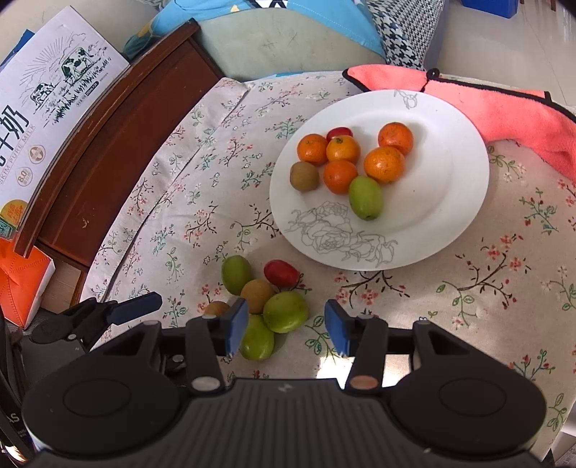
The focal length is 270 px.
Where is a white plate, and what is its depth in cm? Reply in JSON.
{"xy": [439, 195], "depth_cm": 18.0}
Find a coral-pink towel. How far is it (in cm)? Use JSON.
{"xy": [482, 101], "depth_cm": 16.8}
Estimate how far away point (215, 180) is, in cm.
33.1
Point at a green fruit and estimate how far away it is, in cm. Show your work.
Location: (287, 309)
Opposite edges: (265, 321), (306, 302)
Apparent size = sqrt((306 - 265)^2 + (321 - 302)^2) = 45 px
Actual size ≈ 3.2 cm
Depth = focal length * actual size / apparent size = 270 * 3.2 / 45 = 19.2 cm
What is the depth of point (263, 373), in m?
0.193
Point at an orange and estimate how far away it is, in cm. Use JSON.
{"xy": [341, 172], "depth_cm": 20.8}
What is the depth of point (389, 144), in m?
0.201
